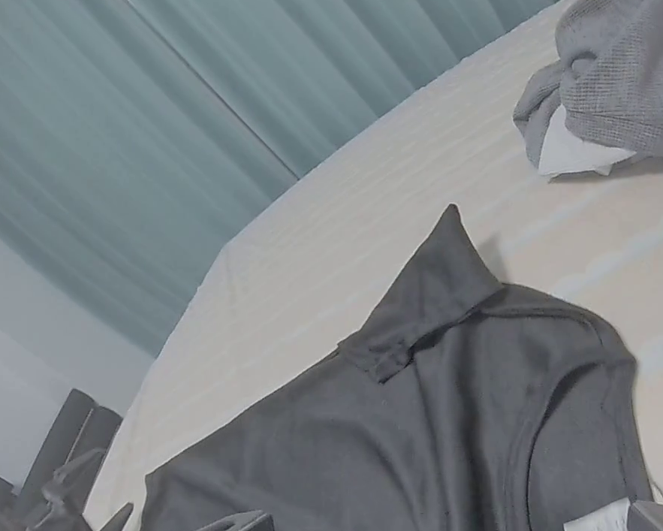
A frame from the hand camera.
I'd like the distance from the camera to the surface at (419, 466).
20.5 centimetres

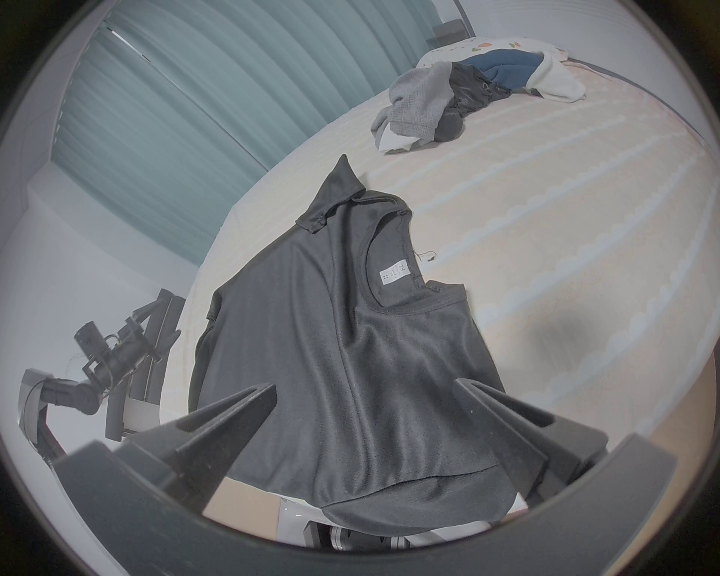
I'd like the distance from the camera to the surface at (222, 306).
42.0 centimetres

